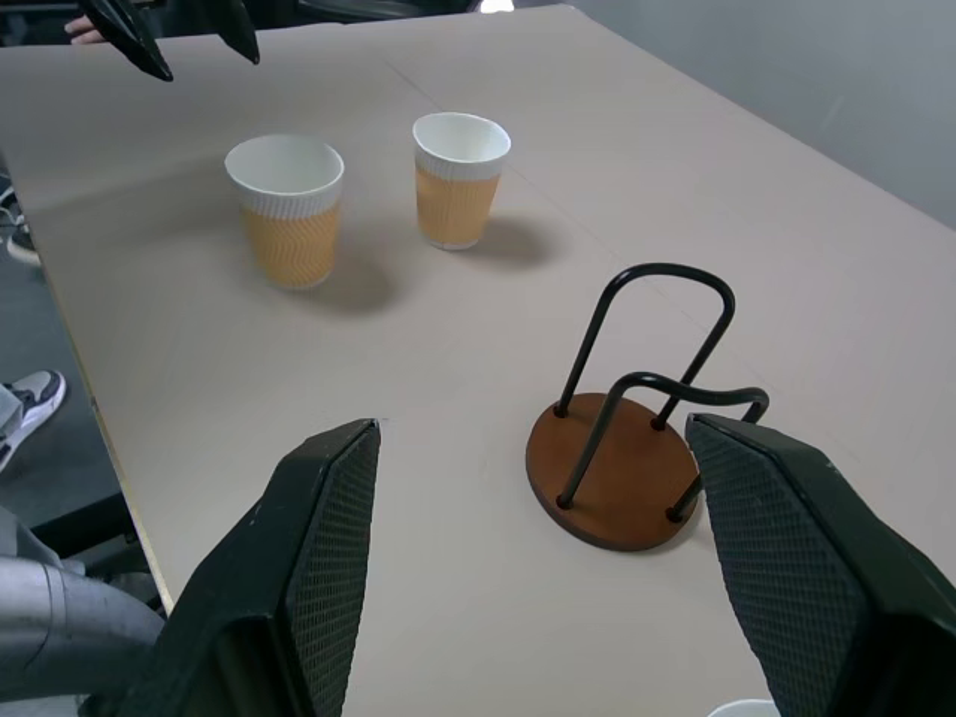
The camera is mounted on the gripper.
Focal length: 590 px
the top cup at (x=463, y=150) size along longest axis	10 cm.
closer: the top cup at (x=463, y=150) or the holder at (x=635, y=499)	The holder.
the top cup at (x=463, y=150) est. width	6 cm.
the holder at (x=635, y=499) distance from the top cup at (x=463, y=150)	28 cm.
